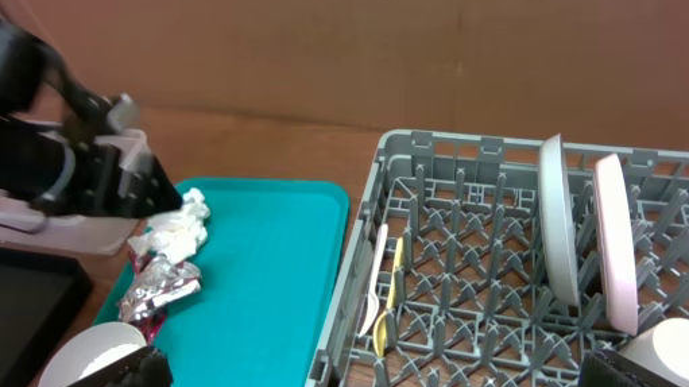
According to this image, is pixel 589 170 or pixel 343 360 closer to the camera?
pixel 343 360

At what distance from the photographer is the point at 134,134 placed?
692mm

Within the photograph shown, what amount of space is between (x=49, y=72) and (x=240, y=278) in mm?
323

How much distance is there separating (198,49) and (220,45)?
47 millimetres

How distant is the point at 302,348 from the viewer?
0.523 metres

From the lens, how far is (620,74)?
56.2 cm

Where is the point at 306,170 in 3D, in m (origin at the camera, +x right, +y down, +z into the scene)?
(-0.060, -0.037, 0.730)

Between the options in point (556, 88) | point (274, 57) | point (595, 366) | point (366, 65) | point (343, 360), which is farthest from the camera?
point (274, 57)

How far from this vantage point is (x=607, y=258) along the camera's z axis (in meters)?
0.360

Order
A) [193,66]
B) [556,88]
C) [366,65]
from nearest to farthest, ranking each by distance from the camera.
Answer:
[556,88] → [366,65] → [193,66]

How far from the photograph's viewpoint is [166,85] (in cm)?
87.0

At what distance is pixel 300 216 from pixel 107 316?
0.287 m

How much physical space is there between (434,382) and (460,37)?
0.449m

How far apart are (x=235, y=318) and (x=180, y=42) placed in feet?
1.621

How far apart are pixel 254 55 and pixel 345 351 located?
1.665 ft

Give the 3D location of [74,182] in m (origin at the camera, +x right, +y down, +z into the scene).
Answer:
(-0.248, -0.009, 0.420)

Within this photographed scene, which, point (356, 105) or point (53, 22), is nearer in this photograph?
point (356, 105)

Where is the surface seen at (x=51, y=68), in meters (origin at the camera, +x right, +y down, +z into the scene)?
(-0.253, -0.109, 0.400)

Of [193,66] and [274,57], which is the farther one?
[193,66]

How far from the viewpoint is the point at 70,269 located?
2.070ft

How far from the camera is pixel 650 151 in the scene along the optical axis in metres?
0.509

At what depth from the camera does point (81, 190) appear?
1.392 ft

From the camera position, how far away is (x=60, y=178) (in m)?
0.408
